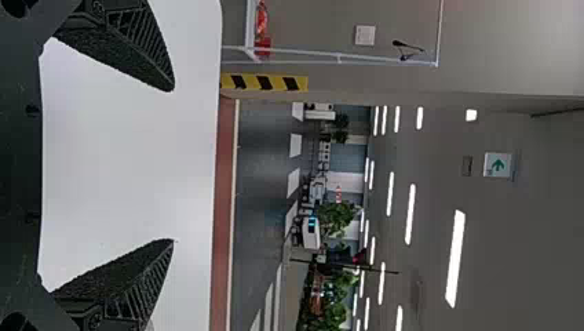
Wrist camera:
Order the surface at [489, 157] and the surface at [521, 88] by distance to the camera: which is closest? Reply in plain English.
The surface at [521, 88], it seems.
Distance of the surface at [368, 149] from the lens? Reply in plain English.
Its depth is about 37.8 feet.
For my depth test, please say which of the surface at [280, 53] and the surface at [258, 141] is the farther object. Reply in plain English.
I think the surface at [258, 141].
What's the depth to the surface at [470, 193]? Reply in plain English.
That's 12.0 feet.
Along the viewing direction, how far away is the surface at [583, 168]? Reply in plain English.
6.6 feet, roughly.
